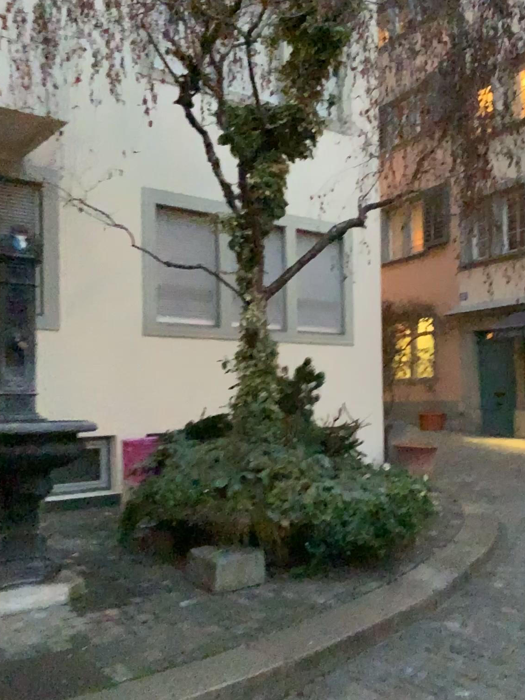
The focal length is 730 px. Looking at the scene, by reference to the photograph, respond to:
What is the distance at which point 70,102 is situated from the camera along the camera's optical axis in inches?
165

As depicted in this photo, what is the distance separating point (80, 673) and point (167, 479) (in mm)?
1937

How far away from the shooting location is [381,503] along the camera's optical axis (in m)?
4.82

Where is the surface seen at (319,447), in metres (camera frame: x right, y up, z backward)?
(0.38, -0.66, -4.95)

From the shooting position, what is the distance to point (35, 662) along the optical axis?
3147 millimetres

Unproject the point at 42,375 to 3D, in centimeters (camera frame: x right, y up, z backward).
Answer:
(-149, -17, -500)

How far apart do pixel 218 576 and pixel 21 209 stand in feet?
8.05

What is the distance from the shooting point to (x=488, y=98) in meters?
4.19

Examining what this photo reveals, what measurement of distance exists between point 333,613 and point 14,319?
2.46 m

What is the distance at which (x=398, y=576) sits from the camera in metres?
4.59

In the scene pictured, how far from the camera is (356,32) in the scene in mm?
3626

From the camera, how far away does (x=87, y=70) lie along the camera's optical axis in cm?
392

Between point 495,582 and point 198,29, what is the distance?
3632mm

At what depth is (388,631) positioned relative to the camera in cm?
396

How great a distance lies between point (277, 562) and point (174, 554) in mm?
705

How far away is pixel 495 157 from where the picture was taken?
4.25 m

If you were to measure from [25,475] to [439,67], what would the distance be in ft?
10.7

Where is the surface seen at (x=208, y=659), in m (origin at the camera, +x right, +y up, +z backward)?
(-0.24, -1.36, -3.21)
